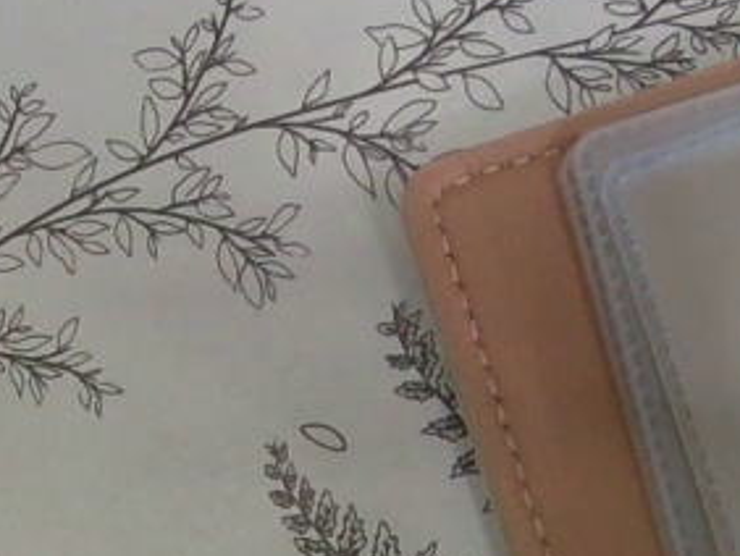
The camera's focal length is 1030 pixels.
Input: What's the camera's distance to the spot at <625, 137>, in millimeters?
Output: About 109 mm.
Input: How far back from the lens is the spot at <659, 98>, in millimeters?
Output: About 111 mm from the camera.
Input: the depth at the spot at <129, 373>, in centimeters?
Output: About 11.2 cm from the camera.
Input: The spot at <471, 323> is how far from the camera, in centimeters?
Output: Somewhere near 10.9 cm.
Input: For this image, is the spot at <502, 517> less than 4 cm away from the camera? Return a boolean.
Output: false
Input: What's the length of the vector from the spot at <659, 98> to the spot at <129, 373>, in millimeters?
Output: 64 mm or so.
